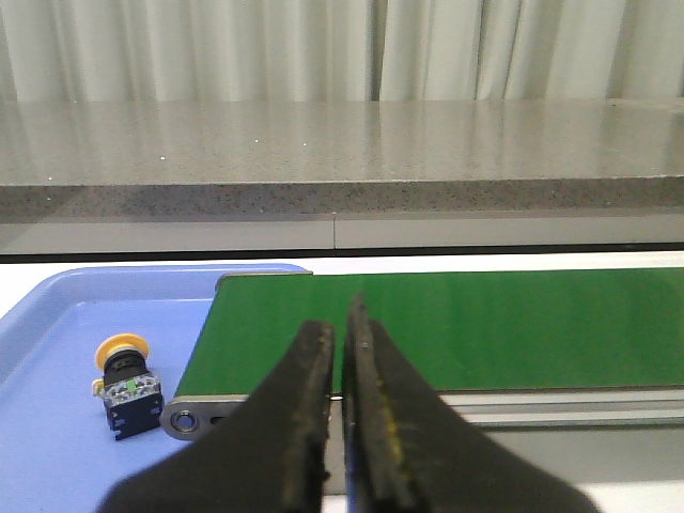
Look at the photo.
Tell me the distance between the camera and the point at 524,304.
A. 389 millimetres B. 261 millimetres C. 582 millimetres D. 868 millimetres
A
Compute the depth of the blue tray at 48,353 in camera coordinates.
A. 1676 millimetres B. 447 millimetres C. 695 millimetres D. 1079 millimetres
B
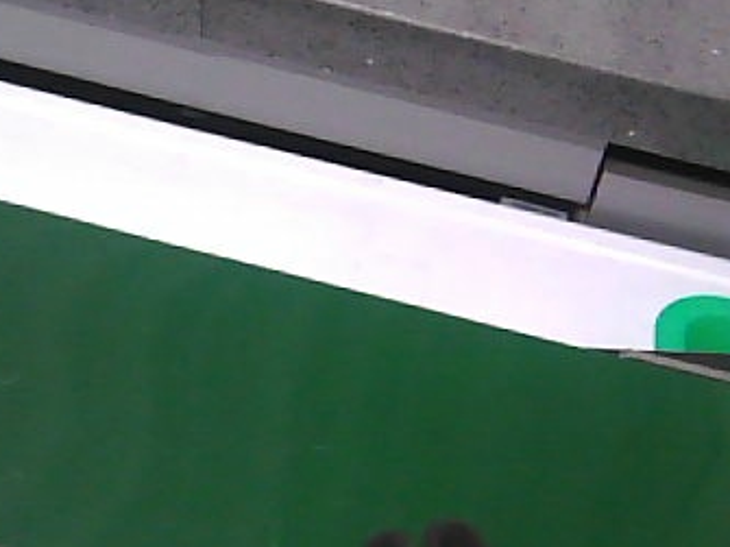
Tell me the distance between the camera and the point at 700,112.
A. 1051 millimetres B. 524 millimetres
B
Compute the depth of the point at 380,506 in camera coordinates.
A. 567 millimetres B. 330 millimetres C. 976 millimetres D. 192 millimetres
B
